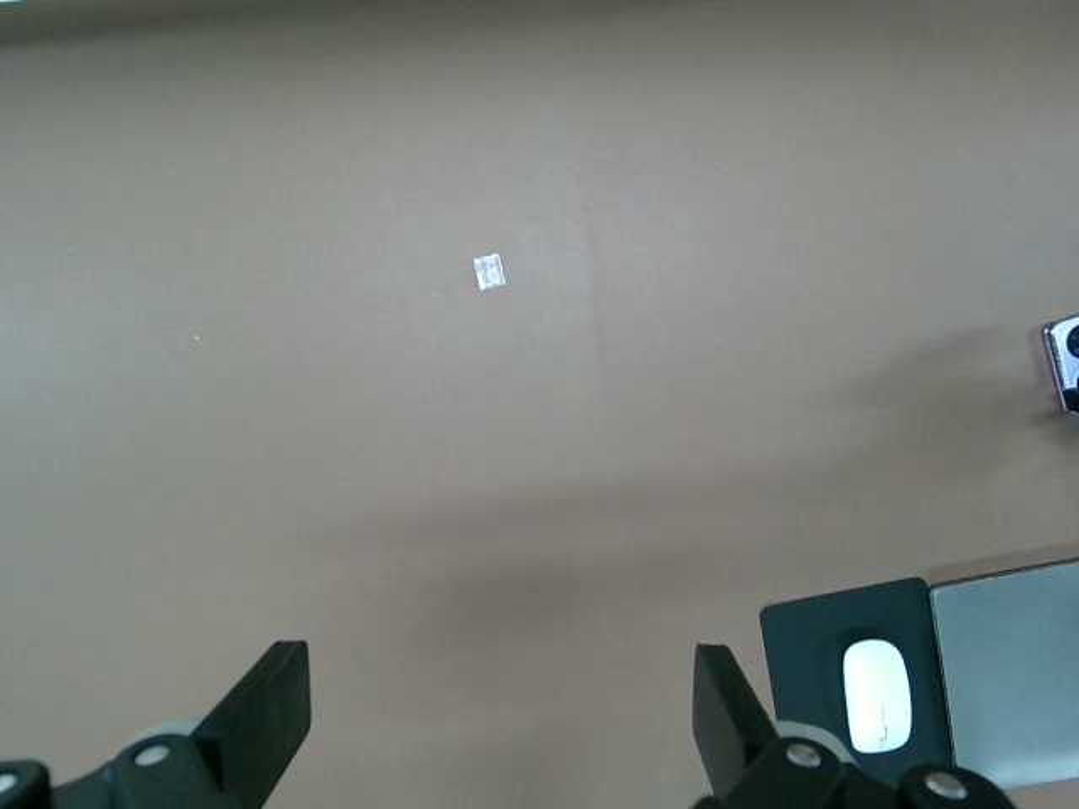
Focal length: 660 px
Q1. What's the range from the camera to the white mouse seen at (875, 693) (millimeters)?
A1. Maybe 613 millimeters.

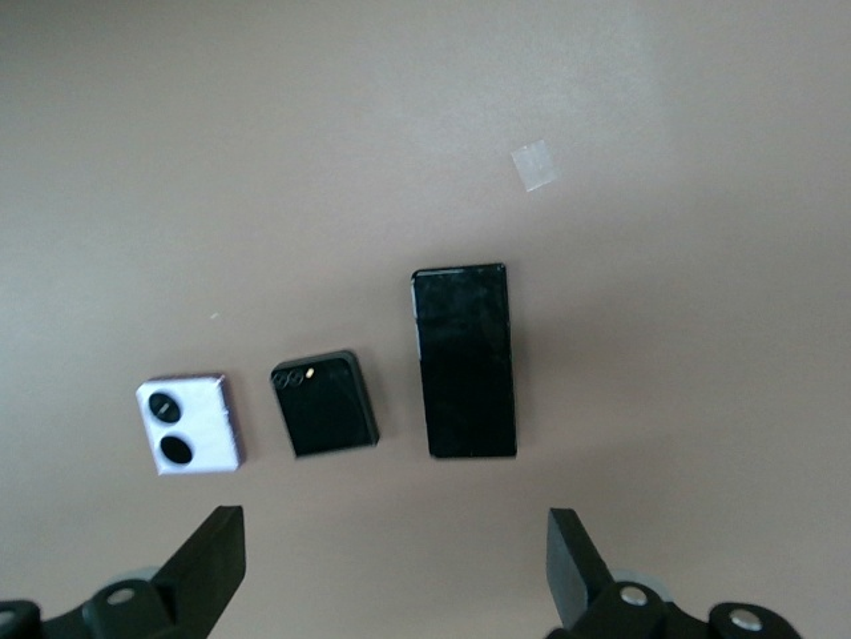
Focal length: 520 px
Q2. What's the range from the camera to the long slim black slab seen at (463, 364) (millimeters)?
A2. Maybe 397 millimeters.

